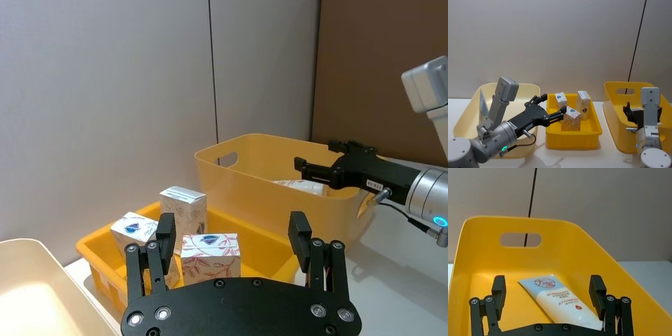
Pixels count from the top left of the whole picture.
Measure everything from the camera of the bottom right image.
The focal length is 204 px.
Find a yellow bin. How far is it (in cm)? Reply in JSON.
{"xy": [473, 251], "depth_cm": 35.6}
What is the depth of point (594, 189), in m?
0.407
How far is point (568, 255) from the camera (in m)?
0.393
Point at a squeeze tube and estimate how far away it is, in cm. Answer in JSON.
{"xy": [561, 302], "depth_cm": 30.3}
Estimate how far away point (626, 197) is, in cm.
43.2
